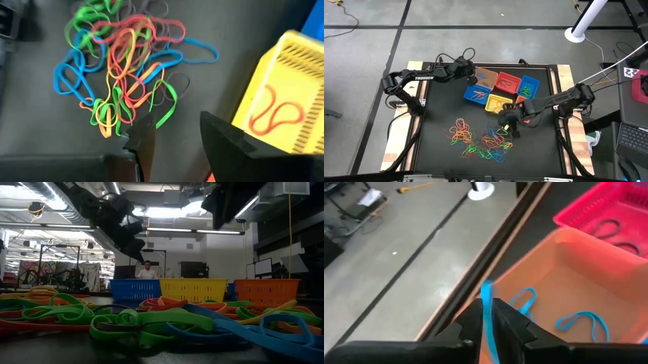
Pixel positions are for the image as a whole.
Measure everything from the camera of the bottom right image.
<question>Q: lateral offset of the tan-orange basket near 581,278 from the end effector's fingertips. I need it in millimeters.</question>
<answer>right 138 millimeters</answer>
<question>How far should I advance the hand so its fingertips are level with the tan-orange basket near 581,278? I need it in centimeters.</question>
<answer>around 13.0 centimeters</answer>
